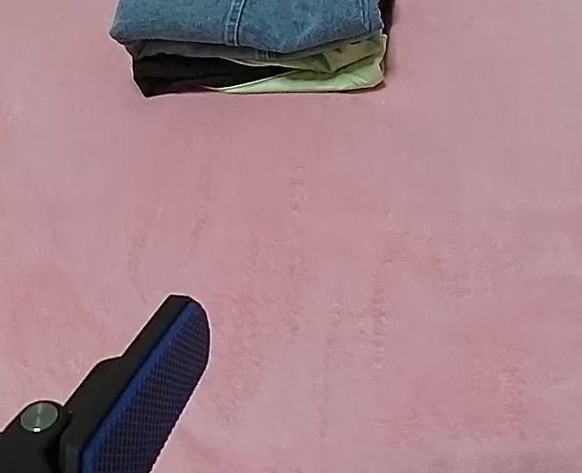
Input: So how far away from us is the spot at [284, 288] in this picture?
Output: Roughly 45.7 cm.
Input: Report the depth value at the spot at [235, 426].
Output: Estimated at 42.1 cm.
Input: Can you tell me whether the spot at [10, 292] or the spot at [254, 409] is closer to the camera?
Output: the spot at [254, 409]
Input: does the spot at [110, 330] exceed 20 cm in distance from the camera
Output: Yes
